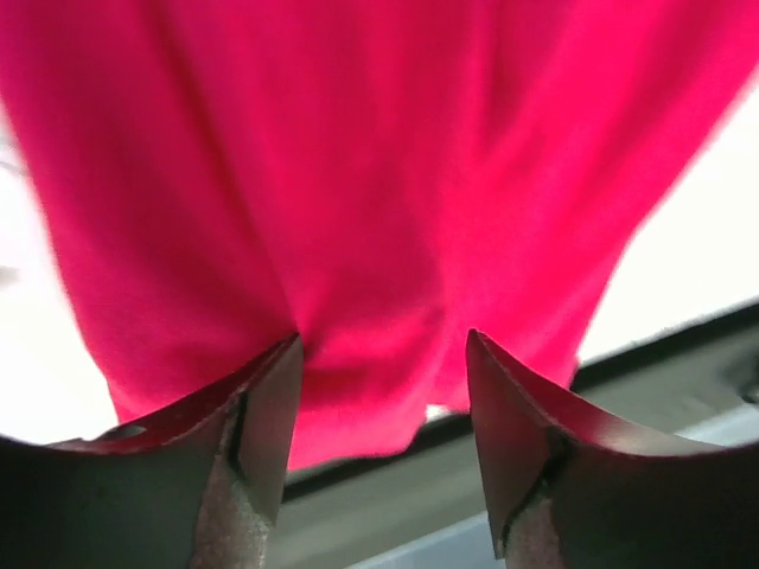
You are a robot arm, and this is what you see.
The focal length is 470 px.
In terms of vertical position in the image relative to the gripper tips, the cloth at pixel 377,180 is further up.
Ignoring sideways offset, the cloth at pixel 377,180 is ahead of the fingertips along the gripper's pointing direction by 0.019 meters.
